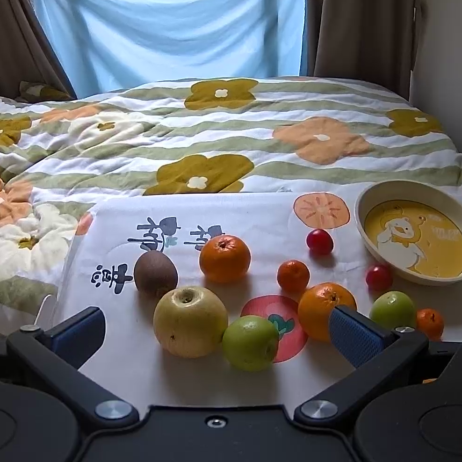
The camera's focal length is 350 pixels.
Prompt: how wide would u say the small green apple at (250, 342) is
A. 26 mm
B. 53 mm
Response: B

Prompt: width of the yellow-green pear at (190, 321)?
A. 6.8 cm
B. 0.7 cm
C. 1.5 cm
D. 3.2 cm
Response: A

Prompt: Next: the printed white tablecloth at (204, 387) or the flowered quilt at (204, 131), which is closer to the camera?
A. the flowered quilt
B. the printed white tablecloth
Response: B

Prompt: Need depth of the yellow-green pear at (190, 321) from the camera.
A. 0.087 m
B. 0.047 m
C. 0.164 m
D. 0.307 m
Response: D

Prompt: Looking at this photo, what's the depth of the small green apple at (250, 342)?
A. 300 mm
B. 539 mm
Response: A

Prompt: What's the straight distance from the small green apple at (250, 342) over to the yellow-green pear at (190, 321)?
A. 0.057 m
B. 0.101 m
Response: A

